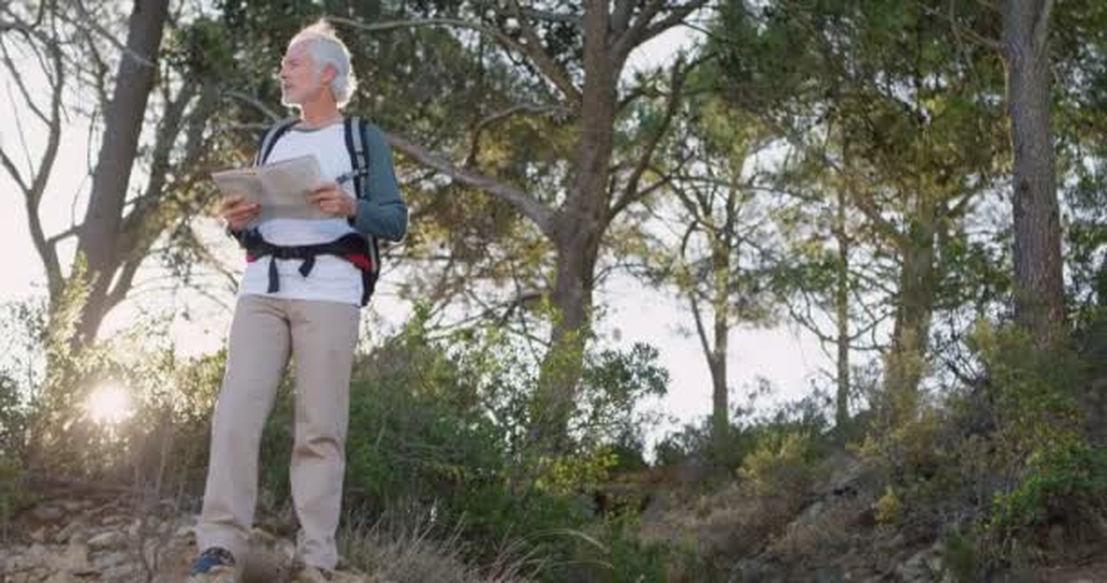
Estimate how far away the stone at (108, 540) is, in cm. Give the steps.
Edges: (87, 540), (125, 538)
Physical span ≈ 12.8 cm
Apparent span = √((125 - 87)² + (540 - 538)²) = 38 px
Focal length ≈ 1710 px
Depth = focal length × physical span / apparent span = 1710 × 12.8 / 38 = 576.0 cm
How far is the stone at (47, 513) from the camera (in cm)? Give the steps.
Edges: (31, 513), (64, 513)
Physical span ≈ 12.3 cm
Apparent span = 64 - 31 = 33 px
Depth = focal length × physical span / apparent span = 1710 × 12.3 / 33 = 637.4 cm
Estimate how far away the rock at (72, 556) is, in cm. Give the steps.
Edges: (57, 563), (91, 563)
Physical span ≈ 11.1 cm
Apparent span = 91 - 57 = 34 px
Depth = focal length × physical span / apparent span = 1710 × 11.1 / 34 = 558.3 cm
